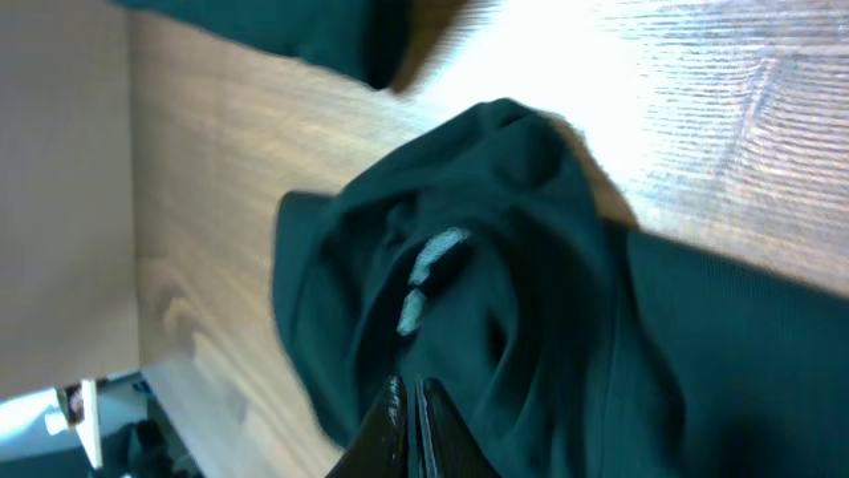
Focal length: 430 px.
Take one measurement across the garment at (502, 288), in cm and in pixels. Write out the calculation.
Real size ≈ 25.8 cm
Opposite edges: (272, 288), (804, 288)
Size in pixels = 804 − 272 = 532 px
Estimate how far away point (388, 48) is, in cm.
20.3
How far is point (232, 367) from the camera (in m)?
0.417
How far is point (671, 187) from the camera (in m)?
0.148
